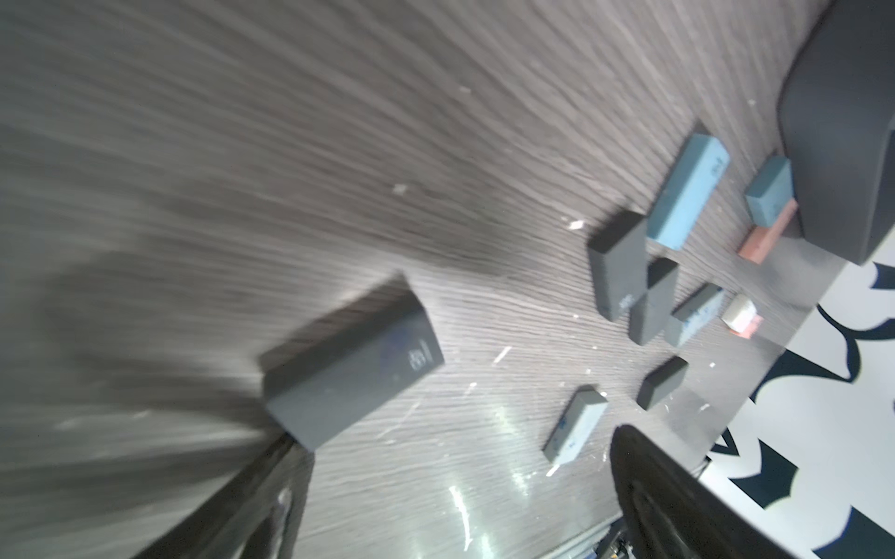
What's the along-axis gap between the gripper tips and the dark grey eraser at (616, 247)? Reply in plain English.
Depth-wise, along the approach, the dark grey eraser at (616, 247) lies in front of the fingers by 0.049 metres.

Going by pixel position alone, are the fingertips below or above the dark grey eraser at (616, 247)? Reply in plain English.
The fingertips appear below the dark grey eraser at (616, 247) in the photo.

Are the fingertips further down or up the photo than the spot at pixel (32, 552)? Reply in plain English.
In the photo, the fingertips appear further up.

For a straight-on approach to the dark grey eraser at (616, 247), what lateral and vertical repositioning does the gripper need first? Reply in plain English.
Pointing the fingers straight at the dark grey eraser at (616, 247) calls for a shift of 0.062 metres right and 0.040 metres up.

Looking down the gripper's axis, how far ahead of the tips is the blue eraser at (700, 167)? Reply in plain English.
To be level with the blue eraser at (700, 167), the gripper must still advance 0.070 metres.

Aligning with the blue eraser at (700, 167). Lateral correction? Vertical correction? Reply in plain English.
The gripper is lined up with the blue eraser at (700, 167) once it moves 0.101 metres right and 0.065 metres up.

